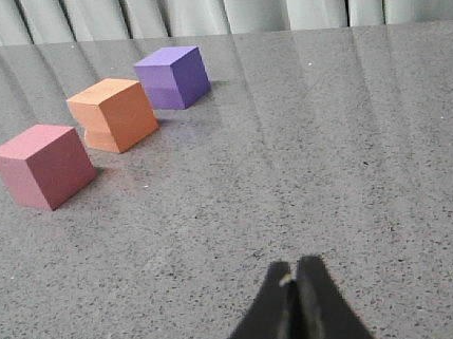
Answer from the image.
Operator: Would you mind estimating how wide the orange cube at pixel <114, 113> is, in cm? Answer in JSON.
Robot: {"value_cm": 7.5}
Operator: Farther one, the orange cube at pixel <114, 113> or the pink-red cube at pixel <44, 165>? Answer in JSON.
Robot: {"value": "orange cube"}
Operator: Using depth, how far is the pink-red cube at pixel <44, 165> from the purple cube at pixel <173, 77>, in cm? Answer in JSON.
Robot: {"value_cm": 19.3}
